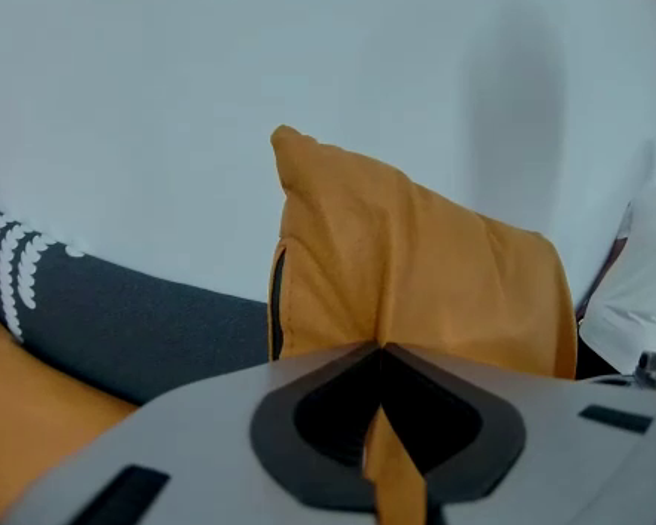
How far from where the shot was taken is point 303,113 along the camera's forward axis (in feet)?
0.716

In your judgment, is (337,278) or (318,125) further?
(318,125)

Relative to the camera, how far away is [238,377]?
0.080m

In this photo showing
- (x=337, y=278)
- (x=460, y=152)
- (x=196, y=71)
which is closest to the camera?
(x=337, y=278)

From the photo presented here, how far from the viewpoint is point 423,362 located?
88 mm

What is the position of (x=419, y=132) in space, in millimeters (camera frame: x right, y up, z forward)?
(108, 163, 236)

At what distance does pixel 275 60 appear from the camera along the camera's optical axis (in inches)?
7.35

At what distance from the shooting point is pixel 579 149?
0.811 feet

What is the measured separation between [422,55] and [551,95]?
268 mm

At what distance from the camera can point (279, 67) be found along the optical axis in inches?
7.53

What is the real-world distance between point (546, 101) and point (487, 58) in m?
0.153

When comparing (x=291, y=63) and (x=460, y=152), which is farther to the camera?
(x=460, y=152)

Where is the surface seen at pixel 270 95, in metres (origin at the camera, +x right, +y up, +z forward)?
(-0.068, 0.174, 0.206)

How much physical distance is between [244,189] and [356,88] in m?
0.172

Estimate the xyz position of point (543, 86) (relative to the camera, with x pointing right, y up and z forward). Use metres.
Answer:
(0.340, 0.291, 0.195)

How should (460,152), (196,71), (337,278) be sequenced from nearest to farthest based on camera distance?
(337,278), (196,71), (460,152)

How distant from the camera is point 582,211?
32.4cm

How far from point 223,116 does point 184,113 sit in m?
0.045

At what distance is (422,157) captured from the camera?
0.825ft

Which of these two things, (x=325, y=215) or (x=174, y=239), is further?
(x=174, y=239)

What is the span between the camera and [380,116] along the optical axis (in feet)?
0.737

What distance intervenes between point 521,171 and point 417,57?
10.05 inches

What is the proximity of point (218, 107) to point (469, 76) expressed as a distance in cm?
31.1
